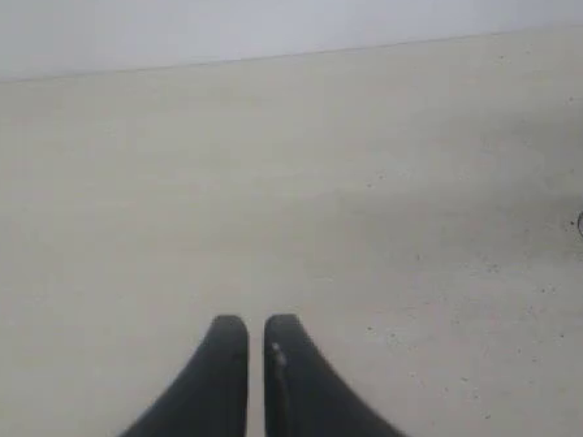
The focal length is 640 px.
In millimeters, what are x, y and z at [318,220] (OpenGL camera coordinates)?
(17, -1, -409)

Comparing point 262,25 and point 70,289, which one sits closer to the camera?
point 70,289

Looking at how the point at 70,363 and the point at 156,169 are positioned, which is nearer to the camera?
the point at 70,363

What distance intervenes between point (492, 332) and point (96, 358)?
8.04 inches

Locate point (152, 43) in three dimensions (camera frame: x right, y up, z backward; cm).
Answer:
(-13.9, 17.5, -63.5)

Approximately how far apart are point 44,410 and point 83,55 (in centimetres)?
42.7

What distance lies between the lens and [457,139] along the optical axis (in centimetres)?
46.8

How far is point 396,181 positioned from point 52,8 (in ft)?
1.29

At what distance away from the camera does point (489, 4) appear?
2.037ft

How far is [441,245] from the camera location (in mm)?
379

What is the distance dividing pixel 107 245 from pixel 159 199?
5.3 centimetres

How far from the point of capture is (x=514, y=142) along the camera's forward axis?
0.46 metres

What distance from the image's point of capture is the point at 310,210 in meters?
0.42

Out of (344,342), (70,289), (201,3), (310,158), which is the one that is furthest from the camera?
(201,3)

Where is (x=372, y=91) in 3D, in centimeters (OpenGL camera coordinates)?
(6.8, 10.6, -54.1)

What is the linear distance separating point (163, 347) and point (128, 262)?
0.08m

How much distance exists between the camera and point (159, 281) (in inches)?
14.98

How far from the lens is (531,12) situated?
2.050 ft

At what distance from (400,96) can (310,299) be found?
23.8cm

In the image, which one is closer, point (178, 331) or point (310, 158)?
point (178, 331)

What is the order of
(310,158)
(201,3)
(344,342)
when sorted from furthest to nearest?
(201,3), (310,158), (344,342)

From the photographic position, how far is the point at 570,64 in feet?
1.79

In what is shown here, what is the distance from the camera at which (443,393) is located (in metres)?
0.30
